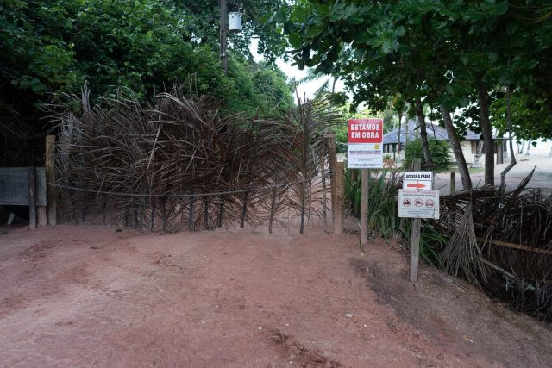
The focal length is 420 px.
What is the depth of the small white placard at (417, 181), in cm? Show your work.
Endpoints: (402, 180), (433, 180)
Real size ≈ 35.9 cm
Size in the image = 433 - 402 = 31 px
Distance = focal length · real size / size in the image = 420 · 35.9 / 31 = 486.4 cm
